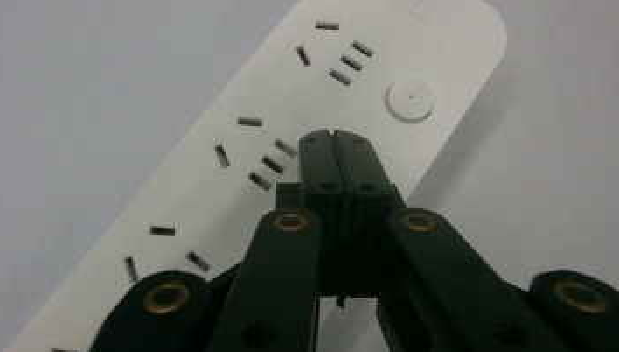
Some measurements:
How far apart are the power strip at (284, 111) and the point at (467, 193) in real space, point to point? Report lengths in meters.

Going straight from the power strip at (284, 111) to the point at (467, 193) covers 0.076 metres.

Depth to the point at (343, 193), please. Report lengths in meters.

The point at (343, 193) sits 0.081 metres from the camera.

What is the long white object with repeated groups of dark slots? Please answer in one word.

Strip

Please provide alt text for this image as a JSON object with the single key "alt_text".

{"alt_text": "A black robotic gripper over a white power strip on a light grey surface"}

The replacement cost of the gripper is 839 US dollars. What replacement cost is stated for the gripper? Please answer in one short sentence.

The stated replacement cost is 839 US dollars.

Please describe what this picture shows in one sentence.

A dark mechanical gripper is positioned above a white power strip with several groups of slots and a round button, resting on a plain pale surface.

